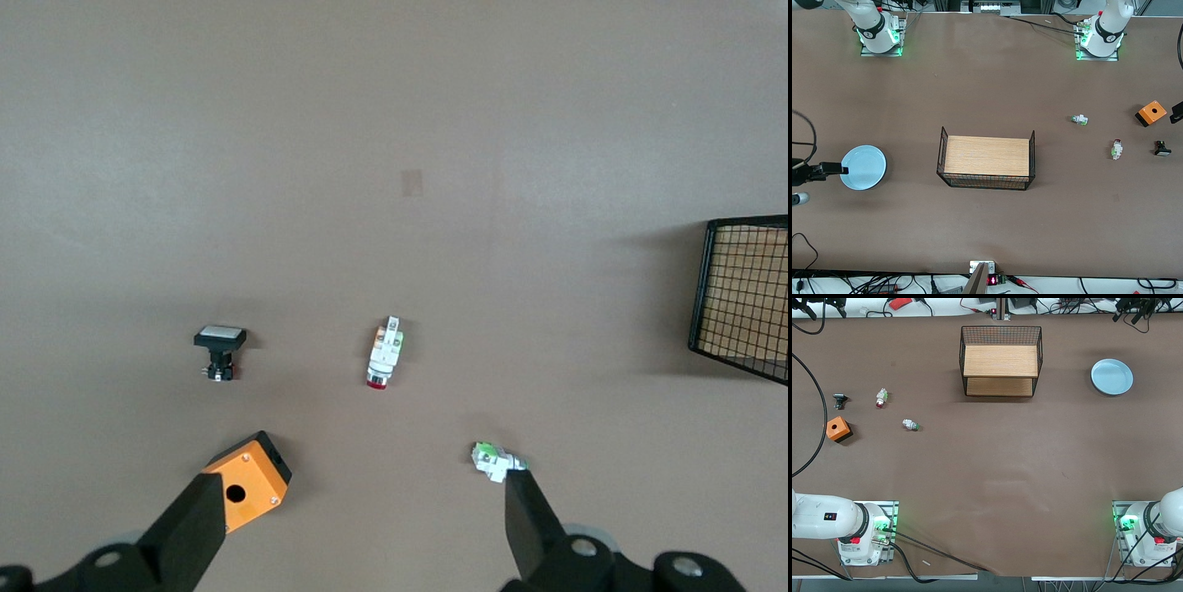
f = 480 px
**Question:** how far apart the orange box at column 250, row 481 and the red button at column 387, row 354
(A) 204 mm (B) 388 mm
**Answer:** (A) 204 mm

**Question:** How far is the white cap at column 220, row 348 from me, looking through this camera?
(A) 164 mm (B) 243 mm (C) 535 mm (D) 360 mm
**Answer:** (C) 535 mm

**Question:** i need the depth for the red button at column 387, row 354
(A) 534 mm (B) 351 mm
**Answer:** (A) 534 mm

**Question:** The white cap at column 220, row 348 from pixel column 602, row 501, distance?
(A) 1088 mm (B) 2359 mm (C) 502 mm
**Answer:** (C) 502 mm

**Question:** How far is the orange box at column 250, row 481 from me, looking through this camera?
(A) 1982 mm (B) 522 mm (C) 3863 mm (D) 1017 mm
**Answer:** (B) 522 mm

